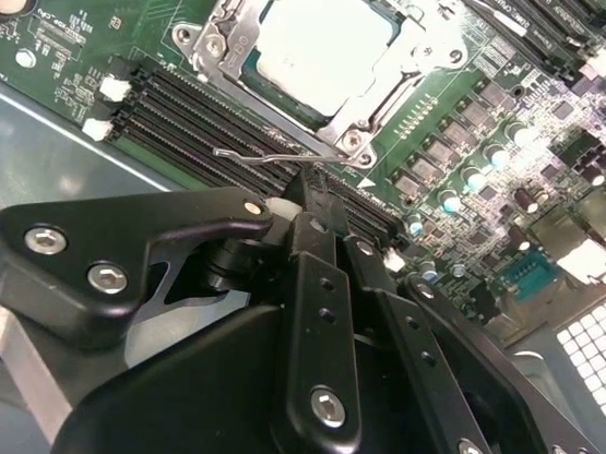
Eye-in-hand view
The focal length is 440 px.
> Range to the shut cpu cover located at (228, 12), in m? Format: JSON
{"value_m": 0.160}
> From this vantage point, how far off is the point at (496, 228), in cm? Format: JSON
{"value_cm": 22.1}
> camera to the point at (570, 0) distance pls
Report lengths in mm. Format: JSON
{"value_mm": 161}
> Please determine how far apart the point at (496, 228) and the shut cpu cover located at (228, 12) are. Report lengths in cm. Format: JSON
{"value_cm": 16.1}
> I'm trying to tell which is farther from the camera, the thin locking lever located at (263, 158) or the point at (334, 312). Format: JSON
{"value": "thin locking lever located at (263, 158)"}
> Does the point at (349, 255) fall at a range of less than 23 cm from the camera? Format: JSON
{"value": true}
